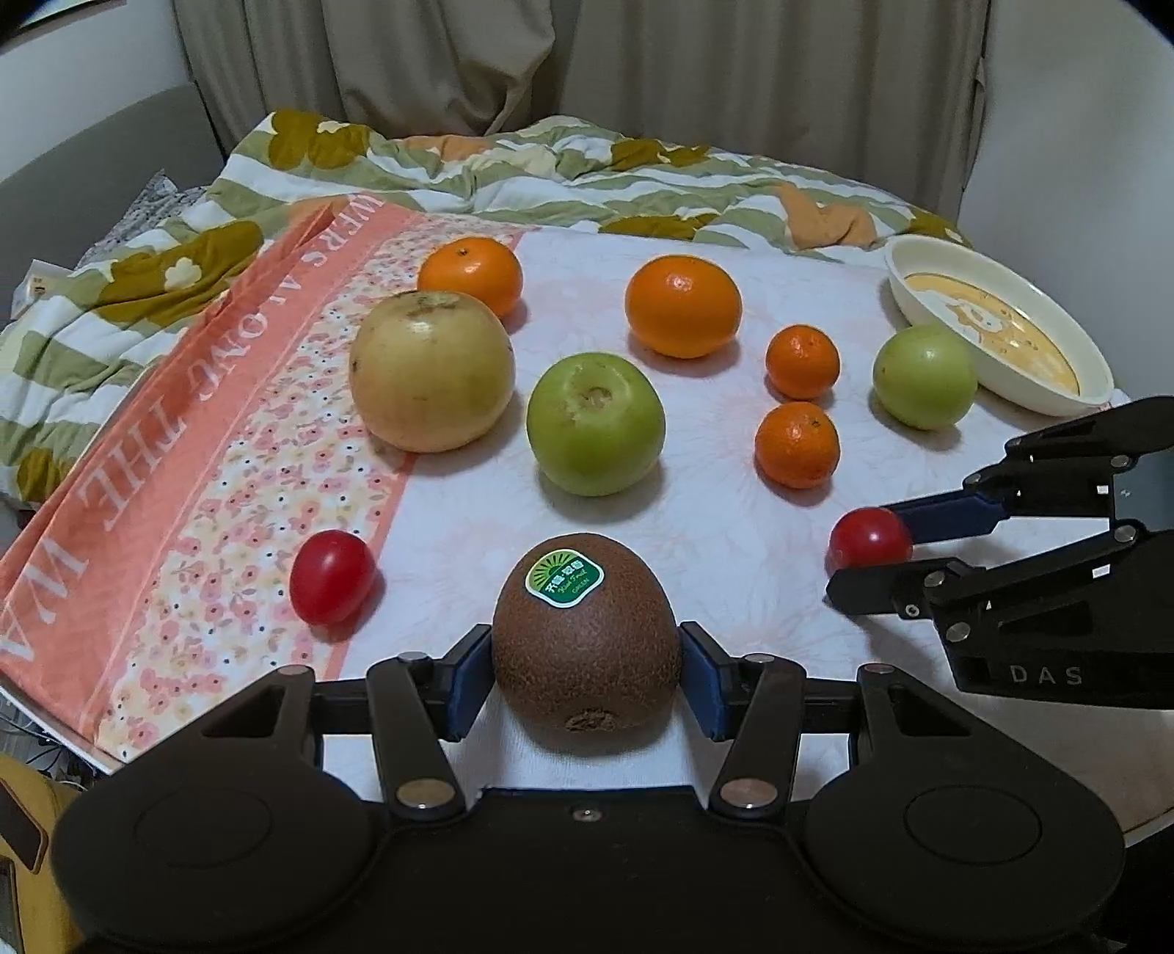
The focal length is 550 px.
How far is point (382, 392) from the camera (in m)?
0.197
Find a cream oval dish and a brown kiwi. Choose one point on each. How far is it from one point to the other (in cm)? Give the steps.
Cream oval dish: pixel (998, 335), depth ≈ 30.7 cm
Brown kiwi: pixel (585, 649), depth ≈ 12.9 cm
Gap in the image plane ≈ 34.9 cm
Depth gap = 30.7 − 12.9 = 17.8 cm
Straight-line distance = √(gap in the image plane² + depth gap²) = √(34.9² + 17.8²) = 39.2 cm
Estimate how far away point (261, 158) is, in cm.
79.9
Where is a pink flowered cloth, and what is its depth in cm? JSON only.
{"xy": [183, 410], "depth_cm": 24.4}
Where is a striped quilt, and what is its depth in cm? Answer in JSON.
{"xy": [513, 175], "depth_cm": 82.4}
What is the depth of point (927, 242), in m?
0.336
